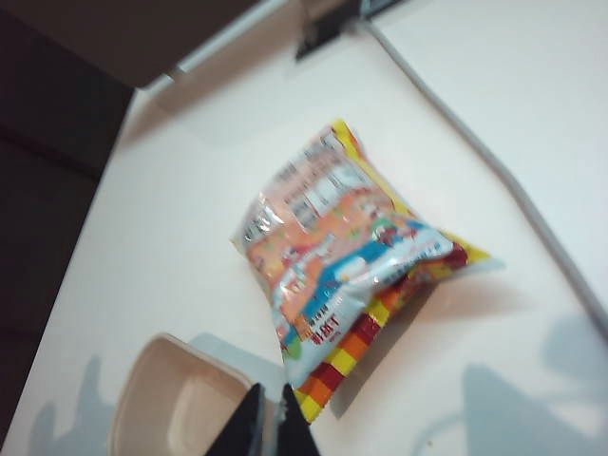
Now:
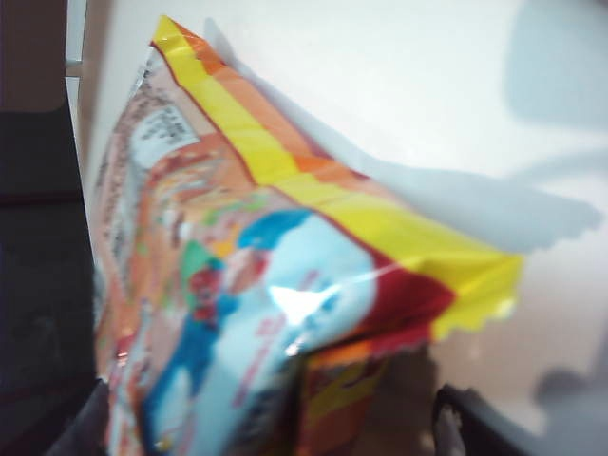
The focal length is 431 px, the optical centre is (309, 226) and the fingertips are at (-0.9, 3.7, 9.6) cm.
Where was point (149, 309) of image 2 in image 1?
[332, 237]
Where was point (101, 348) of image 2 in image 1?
[264, 249]
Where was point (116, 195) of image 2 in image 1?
[305, 188]
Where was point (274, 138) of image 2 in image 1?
[398, 201]
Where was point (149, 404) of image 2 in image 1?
[330, 267]
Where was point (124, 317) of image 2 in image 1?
[305, 238]
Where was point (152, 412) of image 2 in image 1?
[333, 269]
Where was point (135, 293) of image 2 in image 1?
[318, 230]
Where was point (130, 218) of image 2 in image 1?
[323, 201]
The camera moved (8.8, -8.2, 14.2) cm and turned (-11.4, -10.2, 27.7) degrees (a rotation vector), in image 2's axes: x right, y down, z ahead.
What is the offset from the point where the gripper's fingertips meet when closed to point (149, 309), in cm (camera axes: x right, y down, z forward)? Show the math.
Same point in image 1: (332, 237)
Lens distortion: small
With the camera's turn undone = (332, 237) rotated by (11.4, 10.2, -27.7) degrees = (390, 121)
Parallax in x = 390 − 149 = 241 px
Pixels from centre = 390 − 309 = 81 px
Depth = (focal length × move right − pixels from centre × move ahead) / parallax = (431 × 8.8 − 81 × 14.2) / 241 = (3792.8 − 1150.2) / 241 = 2642.6 / 241 = 11.0 cm
Right of the camera = (x − centre x) × depth / focal length = (149 − 309) × 11.0 / 431 = -4.1 cm
Down from the camera = (y − centre y) × depth / focal length = (309 − 226) × 11.0 / 431 = 2.1 cm
Offset = (right, down, depth) − fingertips = (-4.1, 2.1, 11.0) − (-0.9, 3.7, 9.6) = (-3.2, -1.6, 1.4) cm
Between the fingers? no
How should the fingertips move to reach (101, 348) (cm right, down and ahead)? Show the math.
Same point in image 1: (264, 249)
Lens distortion: small
With the camera's turn undone = (264, 249) rotated by (11.4, 10.2, -27.7) degrees = (334, 166)
Parallax in x = 334 − 101 = 233 px
Pixels from centre = 334 − 309 = 25 px
Depth = (focal length × move right − pixels from centre × move ahead) / parallax = (431 × 8.8 − 25 × 14.2) / 233 = (3792.8 − 355) / 233 = 3437.8 / 233 = 14.8 cm
Right of the camera = (x − centre x) × depth / focal length = (101 − 309) × 14.8 / 431 = -7.1 cm
Down from the camera = (y − centre y) × depth / focal length = (348 − 226) × 14.8 / 431 = 4.2 cm
Offset = (right, down, depth) − fingertips = (-7.1, 4.2, 14.8) − (-0.9, 3.7, 9.6) = (-6.2, 0.5, 5.2) cm
Between the fingers? no
